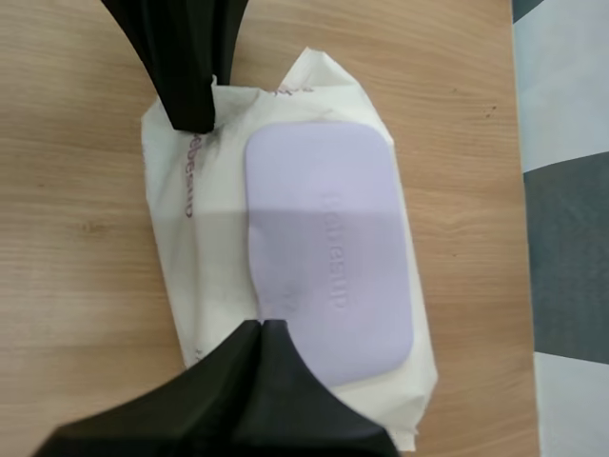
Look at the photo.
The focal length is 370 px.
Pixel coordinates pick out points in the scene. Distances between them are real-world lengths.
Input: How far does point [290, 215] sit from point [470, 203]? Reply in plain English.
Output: Going straight from point [470, 203] to point [290, 215] covers 0.199 m.
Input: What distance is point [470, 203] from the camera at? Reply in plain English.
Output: The distance between the camera and point [470, 203] comes out to 0.287 m.
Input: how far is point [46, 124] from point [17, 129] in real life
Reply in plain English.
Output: Straight-line distance, point [17, 129] to point [46, 124]: 0.013 m.
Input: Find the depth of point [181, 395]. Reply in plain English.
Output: Relative to the camera, point [181, 395] sits at a depth of 0.065 m.
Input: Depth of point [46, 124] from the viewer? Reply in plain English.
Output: Point [46, 124] has a depth from the camera of 0.187 m.
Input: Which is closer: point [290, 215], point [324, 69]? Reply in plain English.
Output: Between point [290, 215] and point [324, 69], the one closer to the camera is point [290, 215].
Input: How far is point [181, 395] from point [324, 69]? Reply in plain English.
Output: From point [181, 395] to point [324, 69] it is 0.167 m.
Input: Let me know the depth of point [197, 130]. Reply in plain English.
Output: The scene depth at point [197, 130] is 0.173 m.
